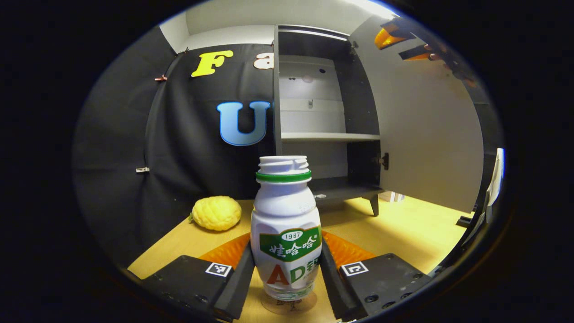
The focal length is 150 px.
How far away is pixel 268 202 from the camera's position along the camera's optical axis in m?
0.093

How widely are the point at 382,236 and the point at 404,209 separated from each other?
0.791 ft

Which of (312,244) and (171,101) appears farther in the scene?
(171,101)

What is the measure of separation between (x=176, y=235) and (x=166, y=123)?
0.726 m

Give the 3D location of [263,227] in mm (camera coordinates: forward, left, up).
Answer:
(88, 16, -51)

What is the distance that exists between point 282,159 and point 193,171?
0.801m

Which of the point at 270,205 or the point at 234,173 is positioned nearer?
the point at 270,205

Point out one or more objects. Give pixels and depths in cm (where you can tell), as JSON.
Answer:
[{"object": "bottle", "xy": [286, 229], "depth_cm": 8.4}, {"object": "cabinet", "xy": [325, 116], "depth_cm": 66.2}, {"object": "round coaster", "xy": [289, 305]}, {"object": "wooden table", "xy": [404, 234]}, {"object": "bumpy yellow fruit", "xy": [216, 212], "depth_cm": 38.0}]

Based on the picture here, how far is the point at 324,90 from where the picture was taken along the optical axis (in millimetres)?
657

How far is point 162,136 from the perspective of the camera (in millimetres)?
613

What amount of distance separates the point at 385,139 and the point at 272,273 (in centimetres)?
47.7

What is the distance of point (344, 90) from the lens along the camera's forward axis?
0.635 metres

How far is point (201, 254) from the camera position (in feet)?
0.849

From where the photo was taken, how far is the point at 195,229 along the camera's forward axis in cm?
38.5

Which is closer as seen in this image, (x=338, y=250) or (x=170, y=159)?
(x=338, y=250)

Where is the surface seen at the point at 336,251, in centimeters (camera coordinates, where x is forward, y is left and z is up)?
(9.3, -4.1, -8.4)

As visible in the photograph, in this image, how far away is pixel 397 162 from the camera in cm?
32.9

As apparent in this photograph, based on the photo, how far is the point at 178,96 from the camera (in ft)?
2.109
